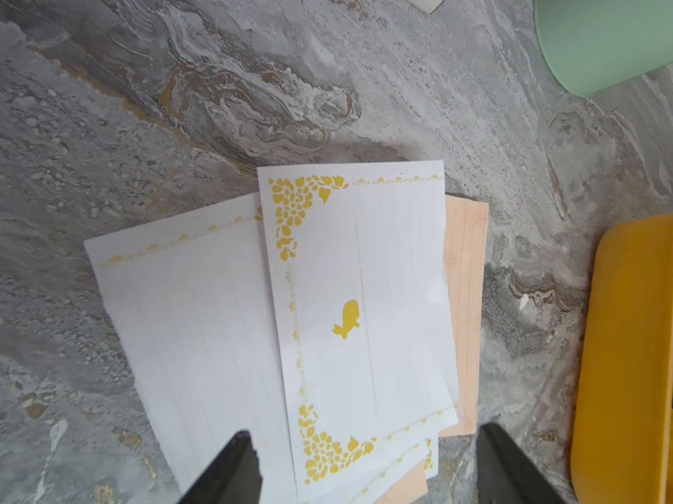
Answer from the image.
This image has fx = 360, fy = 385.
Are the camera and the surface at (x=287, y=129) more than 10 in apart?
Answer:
no
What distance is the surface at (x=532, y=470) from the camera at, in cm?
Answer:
about 7.5 cm
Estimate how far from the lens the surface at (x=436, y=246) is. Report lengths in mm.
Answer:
about 210 mm
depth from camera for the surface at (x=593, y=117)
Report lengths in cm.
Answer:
about 29.3 cm
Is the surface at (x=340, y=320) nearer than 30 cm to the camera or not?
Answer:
yes
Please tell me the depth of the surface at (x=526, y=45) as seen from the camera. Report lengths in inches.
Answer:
about 10.3 in
